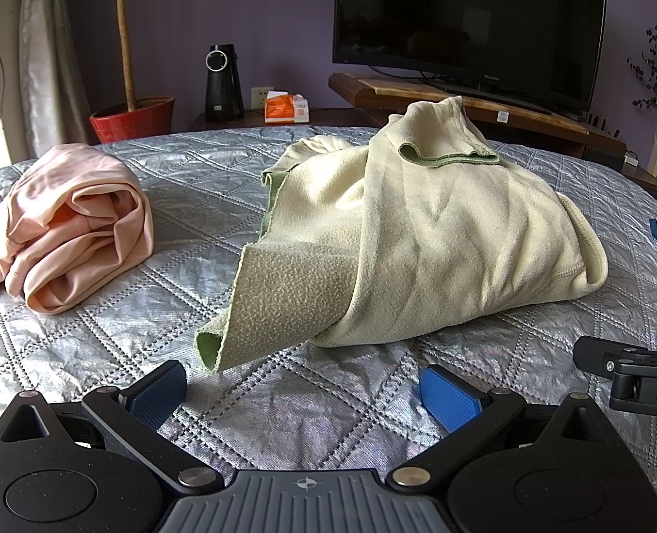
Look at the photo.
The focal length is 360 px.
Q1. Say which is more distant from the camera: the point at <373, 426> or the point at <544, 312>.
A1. the point at <544, 312>

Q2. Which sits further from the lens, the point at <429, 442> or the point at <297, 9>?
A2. the point at <297, 9>

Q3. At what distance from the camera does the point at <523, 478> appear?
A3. 4.8 cm

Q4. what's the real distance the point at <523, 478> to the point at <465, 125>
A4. 23.5 cm

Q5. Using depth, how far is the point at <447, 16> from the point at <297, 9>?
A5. 47.4 cm

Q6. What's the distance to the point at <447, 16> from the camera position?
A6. 79.9 cm

